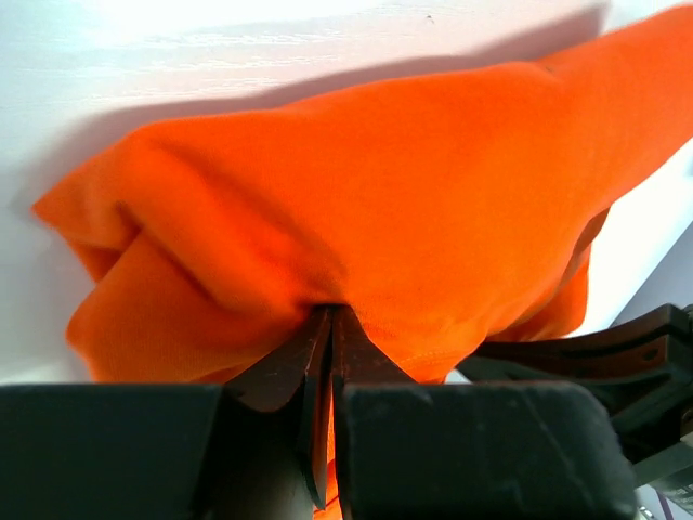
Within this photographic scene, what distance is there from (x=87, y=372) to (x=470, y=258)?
0.417 ft

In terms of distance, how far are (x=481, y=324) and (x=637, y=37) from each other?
12.6 cm

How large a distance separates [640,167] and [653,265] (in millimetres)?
464

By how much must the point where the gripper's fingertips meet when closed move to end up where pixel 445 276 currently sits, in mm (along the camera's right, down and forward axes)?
(40, -12, 2)

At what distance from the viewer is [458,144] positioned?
0.133m

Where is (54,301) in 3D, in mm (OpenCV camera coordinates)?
(-69, 8, 98)

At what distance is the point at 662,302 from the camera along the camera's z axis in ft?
2.078

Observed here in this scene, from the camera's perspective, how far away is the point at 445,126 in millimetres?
128

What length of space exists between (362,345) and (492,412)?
2.81 inches

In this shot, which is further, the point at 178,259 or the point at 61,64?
the point at 178,259

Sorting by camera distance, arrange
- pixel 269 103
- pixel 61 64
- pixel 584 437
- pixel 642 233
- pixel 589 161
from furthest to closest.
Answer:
pixel 642 233, pixel 589 161, pixel 269 103, pixel 61 64, pixel 584 437

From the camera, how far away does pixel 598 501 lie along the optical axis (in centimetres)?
2.8

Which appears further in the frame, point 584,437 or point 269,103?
point 269,103

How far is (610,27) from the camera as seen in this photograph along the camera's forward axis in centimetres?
16.4

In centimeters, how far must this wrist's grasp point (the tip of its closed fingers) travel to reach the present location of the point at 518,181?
8.2

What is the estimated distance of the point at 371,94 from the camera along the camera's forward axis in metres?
0.114

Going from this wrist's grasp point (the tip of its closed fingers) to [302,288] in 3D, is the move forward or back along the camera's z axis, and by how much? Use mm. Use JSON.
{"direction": "back", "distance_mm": 29}

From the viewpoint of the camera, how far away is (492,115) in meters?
0.135

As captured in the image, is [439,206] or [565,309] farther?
[565,309]

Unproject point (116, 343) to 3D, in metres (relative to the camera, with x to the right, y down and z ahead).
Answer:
(-0.057, 0.019, 0.103)

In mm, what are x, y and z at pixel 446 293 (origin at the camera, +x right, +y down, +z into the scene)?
(35, 10, 155)

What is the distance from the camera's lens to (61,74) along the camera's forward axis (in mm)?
73

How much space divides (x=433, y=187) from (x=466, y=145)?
0.056 feet

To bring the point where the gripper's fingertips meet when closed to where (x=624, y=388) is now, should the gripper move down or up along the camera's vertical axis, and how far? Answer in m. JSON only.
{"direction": "down", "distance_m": 0.040}

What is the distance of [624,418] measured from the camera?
19.5 cm

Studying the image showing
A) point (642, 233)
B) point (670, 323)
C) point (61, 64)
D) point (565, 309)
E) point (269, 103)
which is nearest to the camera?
point (61, 64)

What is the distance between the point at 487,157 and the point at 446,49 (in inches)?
1.48
